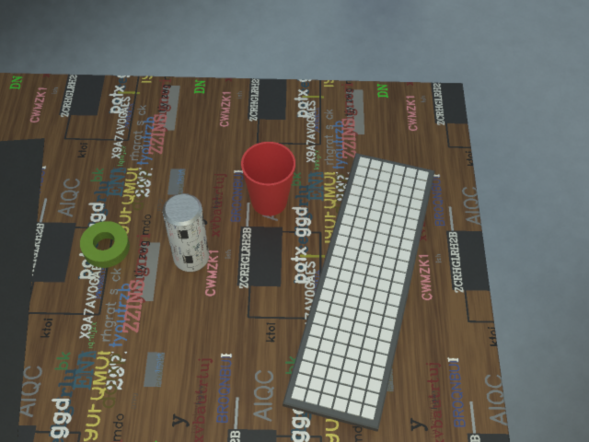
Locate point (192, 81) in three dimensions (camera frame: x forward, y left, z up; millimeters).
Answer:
(1367, 176, 241)

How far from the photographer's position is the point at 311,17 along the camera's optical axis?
8.503 feet

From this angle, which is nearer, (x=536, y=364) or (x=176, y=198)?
(x=176, y=198)

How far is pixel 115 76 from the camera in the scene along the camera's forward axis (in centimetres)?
137.0

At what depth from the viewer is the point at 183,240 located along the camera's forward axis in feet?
3.562

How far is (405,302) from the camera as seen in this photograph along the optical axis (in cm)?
112.7

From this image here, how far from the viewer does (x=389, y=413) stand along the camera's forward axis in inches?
41.43

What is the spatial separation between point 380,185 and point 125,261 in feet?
1.333

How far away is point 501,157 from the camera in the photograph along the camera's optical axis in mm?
2291

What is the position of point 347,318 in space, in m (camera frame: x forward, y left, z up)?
(1.109, -0.074, -0.137)

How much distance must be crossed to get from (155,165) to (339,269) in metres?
0.351

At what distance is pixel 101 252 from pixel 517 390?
1173 mm

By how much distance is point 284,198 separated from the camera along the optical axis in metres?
1.190

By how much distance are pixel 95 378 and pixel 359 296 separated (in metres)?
0.383

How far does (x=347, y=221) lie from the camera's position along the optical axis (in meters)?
1.196

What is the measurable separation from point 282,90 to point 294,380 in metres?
0.531

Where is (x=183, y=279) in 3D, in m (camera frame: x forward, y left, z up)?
(1.158, 0.163, -0.086)

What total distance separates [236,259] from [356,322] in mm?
207

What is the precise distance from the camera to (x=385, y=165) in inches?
49.37
